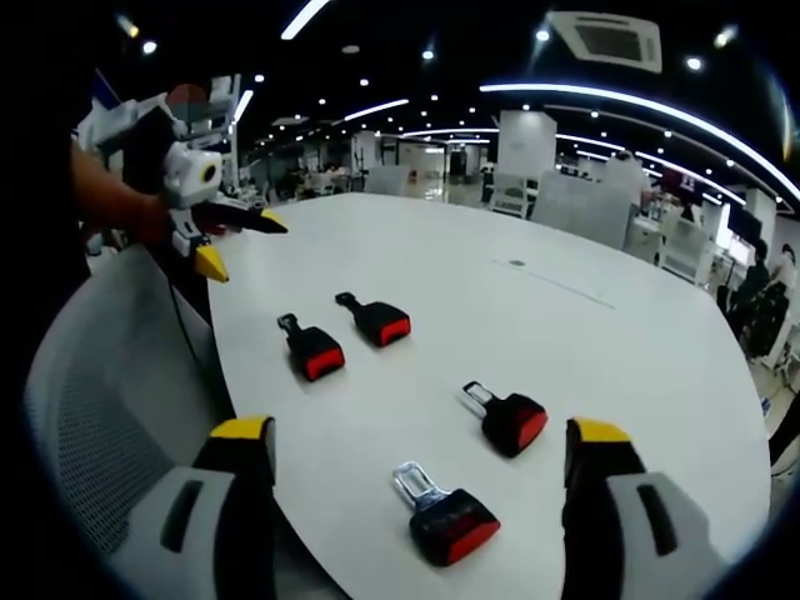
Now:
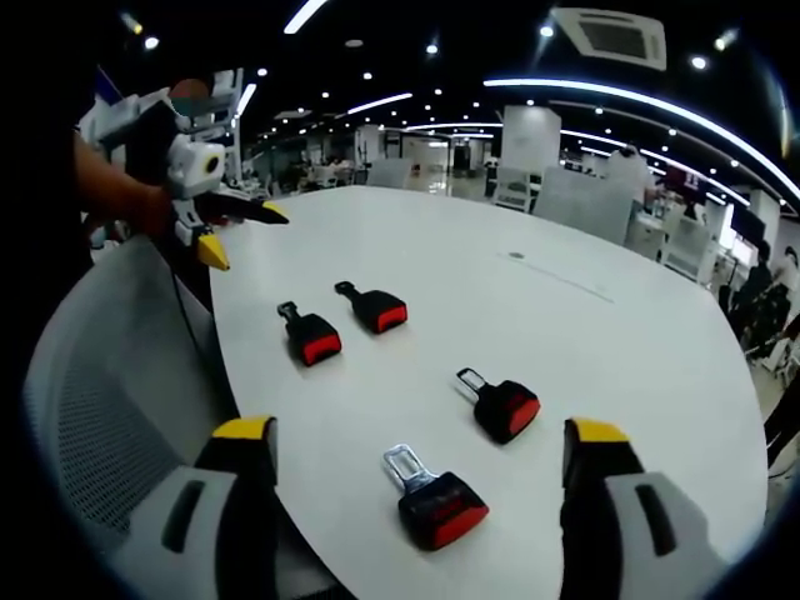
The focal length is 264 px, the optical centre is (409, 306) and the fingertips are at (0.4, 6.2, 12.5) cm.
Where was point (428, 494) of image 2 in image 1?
[440, 512]
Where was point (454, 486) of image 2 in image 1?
[466, 503]
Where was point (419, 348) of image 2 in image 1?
[422, 360]
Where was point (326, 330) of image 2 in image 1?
[329, 344]
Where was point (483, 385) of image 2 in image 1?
[490, 399]
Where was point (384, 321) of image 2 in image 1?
[387, 334]
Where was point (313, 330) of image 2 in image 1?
[315, 344]
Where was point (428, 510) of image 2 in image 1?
[441, 528]
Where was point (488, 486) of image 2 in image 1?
[496, 500]
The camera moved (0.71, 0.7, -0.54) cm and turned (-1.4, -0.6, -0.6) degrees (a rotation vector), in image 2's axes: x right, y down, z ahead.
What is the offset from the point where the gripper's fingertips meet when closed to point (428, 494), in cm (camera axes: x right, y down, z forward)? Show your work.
Match in image 1: (440, 512)
Lens distortion: too large to triangulate
Depth by eye ≈ 14.3 cm
Right of the camera ≈ 1.2 cm
Down from the camera ≈ 12.5 cm
From the fingertips = (right, down, depth) − fingertips = (1.2, 12.5, 14.3) − (0.4, 6.2, 12.5) = (0.8, 6.3, 1.8) cm
If I closed now, would that point be between the fingertips? no
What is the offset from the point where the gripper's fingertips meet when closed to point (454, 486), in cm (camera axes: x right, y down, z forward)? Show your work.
Match in image 1: (466, 503)
Lens distortion: too large to triangulate
Depth by eye ≈ 14.7 cm
Right of the camera ≈ 3.0 cm
Down from the camera ≈ 12.2 cm
From the fingertips = (right, down, depth) − fingertips = (3.0, 12.2, 14.7) − (0.4, 6.2, 12.5) = (2.6, 6.0, 2.2) cm
If I closed now, would that point be between the fingertips? no
